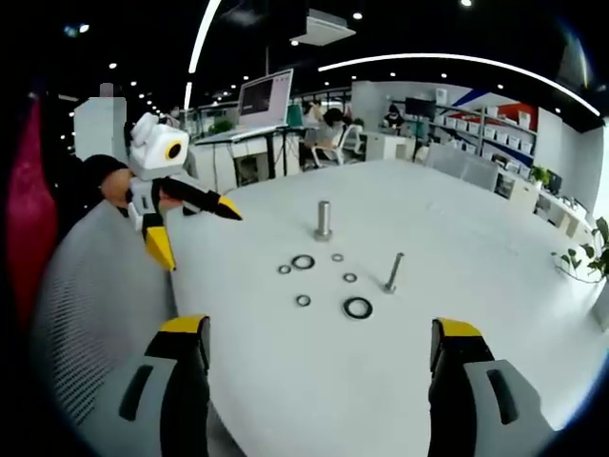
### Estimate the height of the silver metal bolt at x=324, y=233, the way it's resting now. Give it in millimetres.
58

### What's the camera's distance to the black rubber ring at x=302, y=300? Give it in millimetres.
231

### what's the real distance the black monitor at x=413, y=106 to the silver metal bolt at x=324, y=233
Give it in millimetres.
3793

